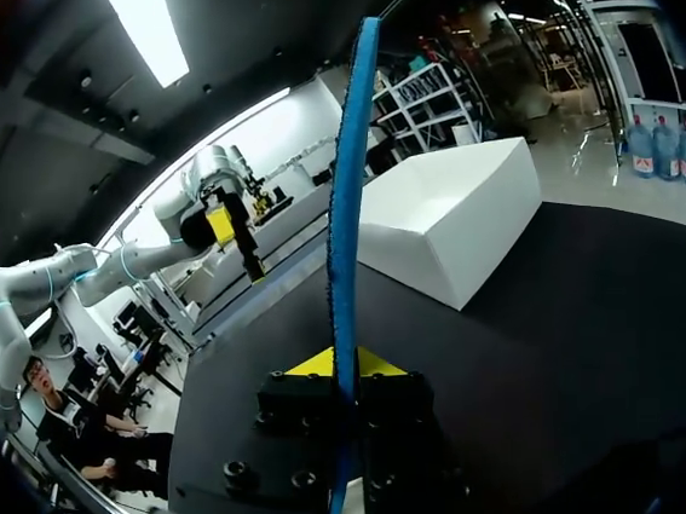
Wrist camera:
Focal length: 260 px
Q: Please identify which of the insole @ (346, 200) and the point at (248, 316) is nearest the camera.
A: the insole @ (346, 200)
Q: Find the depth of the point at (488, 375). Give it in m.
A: 0.228 m
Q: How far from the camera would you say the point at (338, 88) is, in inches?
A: 164.7 in
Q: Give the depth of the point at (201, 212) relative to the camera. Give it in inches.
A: 13.1 in
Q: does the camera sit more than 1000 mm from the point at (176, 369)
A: yes
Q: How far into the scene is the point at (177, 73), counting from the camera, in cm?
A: 141.6 cm
